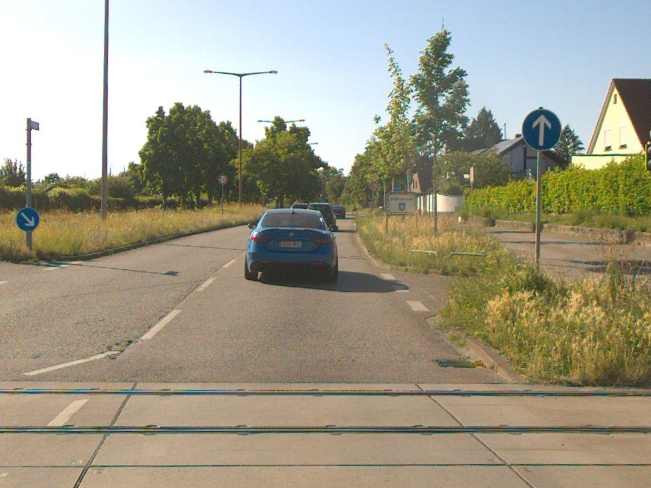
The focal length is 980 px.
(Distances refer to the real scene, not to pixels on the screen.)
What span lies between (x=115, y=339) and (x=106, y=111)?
26813 millimetres

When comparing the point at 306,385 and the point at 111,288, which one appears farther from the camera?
the point at 111,288

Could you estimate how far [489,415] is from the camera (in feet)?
25.1

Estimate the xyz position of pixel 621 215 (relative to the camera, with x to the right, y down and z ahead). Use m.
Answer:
(10.80, -1.01, 36.02)

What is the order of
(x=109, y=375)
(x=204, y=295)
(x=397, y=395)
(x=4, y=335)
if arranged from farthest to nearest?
(x=204, y=295) > (x=4, y=335) > (x=109, y=375) > (x=397, y=395)

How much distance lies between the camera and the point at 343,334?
1236cm

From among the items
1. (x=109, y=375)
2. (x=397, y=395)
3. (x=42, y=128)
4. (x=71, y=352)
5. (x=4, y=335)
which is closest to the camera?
(x=397, y=395)

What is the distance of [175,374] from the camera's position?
9162mm

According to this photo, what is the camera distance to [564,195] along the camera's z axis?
4262 centimetres

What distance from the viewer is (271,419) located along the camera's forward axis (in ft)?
24.2

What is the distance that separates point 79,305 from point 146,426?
813 cm

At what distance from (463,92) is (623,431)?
69.4 feet

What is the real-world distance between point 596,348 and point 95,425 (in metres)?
4.98

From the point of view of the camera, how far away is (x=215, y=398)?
27.0 feet

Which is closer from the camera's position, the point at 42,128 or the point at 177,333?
the point at 177,333

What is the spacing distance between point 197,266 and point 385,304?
350 inches

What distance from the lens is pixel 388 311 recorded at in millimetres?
15091

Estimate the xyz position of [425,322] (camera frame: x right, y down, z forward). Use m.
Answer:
(1.42, 1.05, 13.91)

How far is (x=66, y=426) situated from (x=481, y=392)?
3.65 m

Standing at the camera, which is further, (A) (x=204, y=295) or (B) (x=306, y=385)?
(A) (x=204, y=295)

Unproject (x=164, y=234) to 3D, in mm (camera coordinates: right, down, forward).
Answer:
(-6348, -356, 38193)

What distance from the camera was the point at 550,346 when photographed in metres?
9.85

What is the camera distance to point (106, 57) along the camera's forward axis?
3664 centimetres
